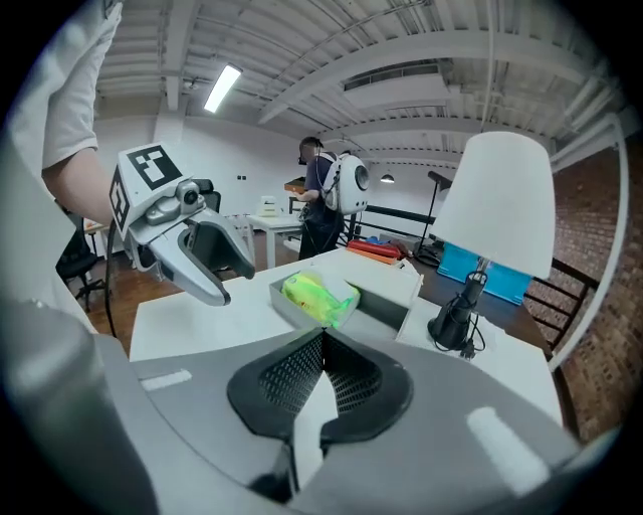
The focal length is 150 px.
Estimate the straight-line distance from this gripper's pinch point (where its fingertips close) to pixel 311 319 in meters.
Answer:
0.125

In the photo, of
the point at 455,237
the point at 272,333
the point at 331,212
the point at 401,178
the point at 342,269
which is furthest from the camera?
the point at 401,178

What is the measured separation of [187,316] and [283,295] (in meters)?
0.211

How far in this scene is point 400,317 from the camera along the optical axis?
253mm

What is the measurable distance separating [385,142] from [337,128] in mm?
1482

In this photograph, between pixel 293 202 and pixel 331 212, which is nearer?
pixel 331 212

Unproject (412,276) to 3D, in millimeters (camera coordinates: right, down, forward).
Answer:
(218, 56, 338)

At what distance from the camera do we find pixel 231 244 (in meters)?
0.161

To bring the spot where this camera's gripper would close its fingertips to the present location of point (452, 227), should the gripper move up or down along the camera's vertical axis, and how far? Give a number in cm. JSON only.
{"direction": "up", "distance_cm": 8.9}

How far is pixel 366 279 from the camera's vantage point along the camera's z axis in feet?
1.040

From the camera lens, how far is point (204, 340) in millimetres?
198

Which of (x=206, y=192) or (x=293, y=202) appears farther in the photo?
(x=293, y=202)

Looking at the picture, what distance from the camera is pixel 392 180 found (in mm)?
4507

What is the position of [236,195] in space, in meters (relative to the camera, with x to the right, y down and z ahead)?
(-2.019, -1.337, 3.136)

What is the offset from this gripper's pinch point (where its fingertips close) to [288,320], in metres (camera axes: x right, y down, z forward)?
(-0.060, 0.078, 0.170)

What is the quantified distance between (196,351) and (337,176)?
116.2 centimetres

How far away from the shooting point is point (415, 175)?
419.6cm

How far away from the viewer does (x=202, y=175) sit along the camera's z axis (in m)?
2.541

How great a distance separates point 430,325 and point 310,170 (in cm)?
121.2

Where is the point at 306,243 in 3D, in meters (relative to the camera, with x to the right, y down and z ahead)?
(-0.144, -0.081, 1.325)

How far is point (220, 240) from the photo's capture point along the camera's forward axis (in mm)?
169

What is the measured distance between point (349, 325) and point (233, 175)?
3.938 meters

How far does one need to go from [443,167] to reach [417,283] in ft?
18.613

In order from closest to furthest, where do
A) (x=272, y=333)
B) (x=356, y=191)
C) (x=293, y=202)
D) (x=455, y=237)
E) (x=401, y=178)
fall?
1. (x=455, y=237)
2. (x=272, y=333)
3. (x=356, y=191)
4. (x=293, y=202)
5. (x=401, y=178)

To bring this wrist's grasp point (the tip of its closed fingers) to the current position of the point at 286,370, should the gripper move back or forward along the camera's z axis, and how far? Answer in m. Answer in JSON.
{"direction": "back", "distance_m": 0.046}

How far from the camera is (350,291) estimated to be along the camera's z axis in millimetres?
251
